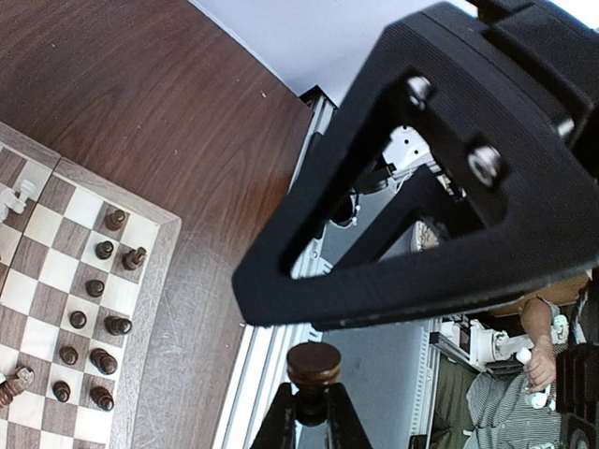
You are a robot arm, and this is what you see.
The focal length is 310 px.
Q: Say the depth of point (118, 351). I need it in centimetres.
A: Somewhere near 23.1cm.
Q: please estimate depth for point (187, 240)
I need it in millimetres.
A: 336mm from the camera.
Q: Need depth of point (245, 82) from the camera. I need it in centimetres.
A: Its depth is about 46.2cm.
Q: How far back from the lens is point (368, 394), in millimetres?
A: Looks like 489mm.
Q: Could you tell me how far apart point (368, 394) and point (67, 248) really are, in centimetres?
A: Somewhere around 48.9cm.
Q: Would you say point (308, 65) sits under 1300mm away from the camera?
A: yes
